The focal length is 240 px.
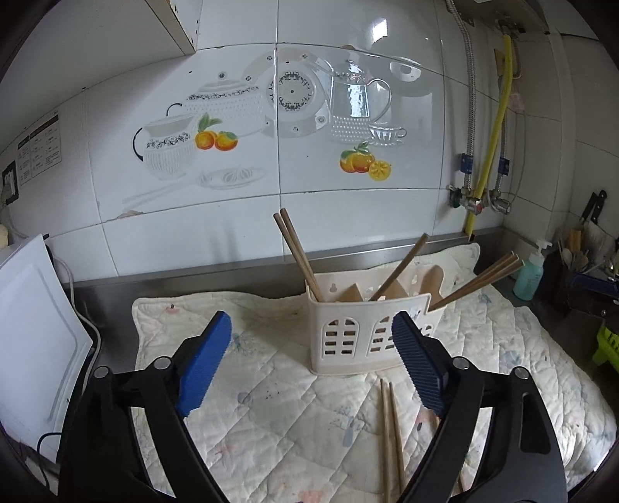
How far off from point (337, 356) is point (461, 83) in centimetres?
58.2

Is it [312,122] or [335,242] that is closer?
[312,122]

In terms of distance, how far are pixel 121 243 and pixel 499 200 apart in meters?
0.81

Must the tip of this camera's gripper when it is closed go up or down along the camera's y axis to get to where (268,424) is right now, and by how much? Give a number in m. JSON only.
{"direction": "down", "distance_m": 0.186}

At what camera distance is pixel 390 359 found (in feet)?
1.02

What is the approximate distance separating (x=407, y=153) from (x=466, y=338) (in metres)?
0.36

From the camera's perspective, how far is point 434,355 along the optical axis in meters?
0.07

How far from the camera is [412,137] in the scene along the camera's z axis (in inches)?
14.87

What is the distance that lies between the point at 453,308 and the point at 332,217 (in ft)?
1.05

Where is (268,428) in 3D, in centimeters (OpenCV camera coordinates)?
(-5.5, 22.3, 23.4)

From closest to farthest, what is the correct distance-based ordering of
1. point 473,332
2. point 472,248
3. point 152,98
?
point 152,98, point 473,332, point 472,248

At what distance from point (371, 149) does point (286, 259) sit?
0.24 m

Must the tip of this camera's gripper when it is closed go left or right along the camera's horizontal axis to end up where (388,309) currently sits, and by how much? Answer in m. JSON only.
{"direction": "right", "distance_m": 0.089}

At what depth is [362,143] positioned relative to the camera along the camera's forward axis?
1.193ft

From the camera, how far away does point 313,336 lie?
283 mm

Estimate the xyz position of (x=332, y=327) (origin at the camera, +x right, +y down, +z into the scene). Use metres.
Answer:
(0.025, 0.092, 0.271)

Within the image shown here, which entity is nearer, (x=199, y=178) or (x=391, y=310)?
(x=391, y=310)

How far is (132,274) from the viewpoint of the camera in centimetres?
34.9

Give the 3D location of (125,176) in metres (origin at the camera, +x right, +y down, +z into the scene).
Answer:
(-0.297, -0.117, 0.280)

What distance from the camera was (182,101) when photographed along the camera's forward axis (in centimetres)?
26.1

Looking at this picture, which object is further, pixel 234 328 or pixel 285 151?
pixel 234 328

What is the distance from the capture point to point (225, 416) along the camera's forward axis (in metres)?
0.24

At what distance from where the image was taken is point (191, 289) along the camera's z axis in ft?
1.21

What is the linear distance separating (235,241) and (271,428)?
0.29m

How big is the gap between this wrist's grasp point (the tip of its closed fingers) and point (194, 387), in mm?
77

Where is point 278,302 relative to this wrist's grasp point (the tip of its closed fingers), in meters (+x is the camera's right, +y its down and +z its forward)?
(-0.056, 0.053, 0.261)

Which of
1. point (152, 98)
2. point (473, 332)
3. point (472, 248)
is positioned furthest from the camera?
point (472, 248)
